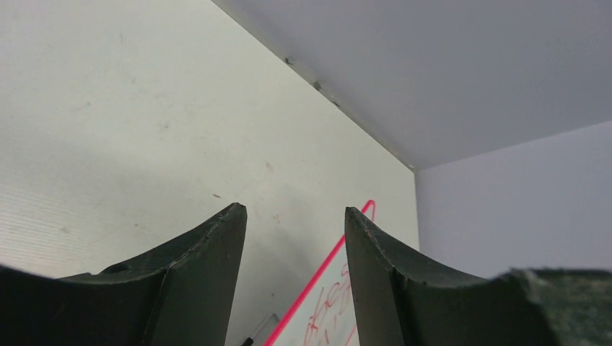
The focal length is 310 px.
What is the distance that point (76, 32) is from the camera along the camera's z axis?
1.269 ft

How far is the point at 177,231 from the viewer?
0.42 meters

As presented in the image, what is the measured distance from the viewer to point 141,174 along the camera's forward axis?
15.80 inches

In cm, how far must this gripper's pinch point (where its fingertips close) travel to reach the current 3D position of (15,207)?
32.0

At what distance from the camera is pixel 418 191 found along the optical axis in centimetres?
108.6

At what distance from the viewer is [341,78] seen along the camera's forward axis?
770 millimetres

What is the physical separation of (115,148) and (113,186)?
49mm

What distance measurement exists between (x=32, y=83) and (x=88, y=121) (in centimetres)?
6.2

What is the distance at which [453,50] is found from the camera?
656 mm

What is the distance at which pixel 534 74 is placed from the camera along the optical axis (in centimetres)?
68.2

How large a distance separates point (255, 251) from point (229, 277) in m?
0.39

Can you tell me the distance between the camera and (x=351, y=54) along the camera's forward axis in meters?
0.70

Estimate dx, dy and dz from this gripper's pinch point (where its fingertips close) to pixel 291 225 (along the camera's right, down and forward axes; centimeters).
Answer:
(-1.8, 7.3, 43.1)

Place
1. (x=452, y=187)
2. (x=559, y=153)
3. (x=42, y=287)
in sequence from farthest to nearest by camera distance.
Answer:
1. (x=452, y=187)
2. (x=559, y=153)
3. (x=42, y=287)

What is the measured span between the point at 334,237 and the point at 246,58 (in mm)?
405

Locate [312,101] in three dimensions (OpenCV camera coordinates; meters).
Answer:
(0.019, -0.177, 0.736)

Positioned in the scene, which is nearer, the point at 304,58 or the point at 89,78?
the point at 89,78

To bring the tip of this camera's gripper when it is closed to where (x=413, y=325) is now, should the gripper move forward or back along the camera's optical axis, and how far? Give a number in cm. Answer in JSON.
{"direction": "back", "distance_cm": 9.1}

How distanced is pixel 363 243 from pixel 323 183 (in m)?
0.59

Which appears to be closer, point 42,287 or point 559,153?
point 42,287

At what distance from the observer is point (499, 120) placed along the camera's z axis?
0.83 meters

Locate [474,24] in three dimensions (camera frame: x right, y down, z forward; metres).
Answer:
(0.328, -0.294, 0.594)

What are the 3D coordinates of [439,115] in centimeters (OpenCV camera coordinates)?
(37.0, -16.7, 84.7)

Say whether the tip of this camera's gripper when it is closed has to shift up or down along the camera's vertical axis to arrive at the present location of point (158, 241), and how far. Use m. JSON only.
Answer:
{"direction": "down", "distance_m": 0.065}

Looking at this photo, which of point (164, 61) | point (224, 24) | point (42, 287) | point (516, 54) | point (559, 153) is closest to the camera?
point (42, 287)

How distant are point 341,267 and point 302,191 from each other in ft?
0.83

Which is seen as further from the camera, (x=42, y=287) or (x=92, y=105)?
(x=92, y=105)
